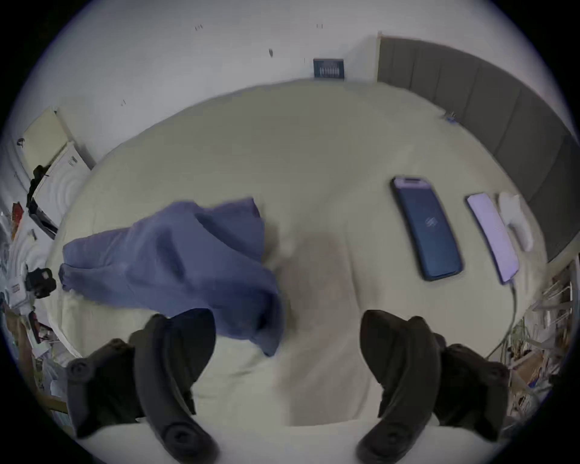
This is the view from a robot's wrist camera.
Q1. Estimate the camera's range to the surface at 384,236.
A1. 18.7 cm

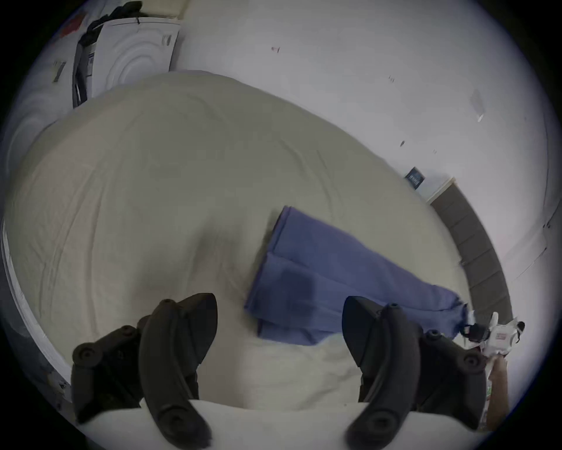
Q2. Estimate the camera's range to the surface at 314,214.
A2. 24.2 cm

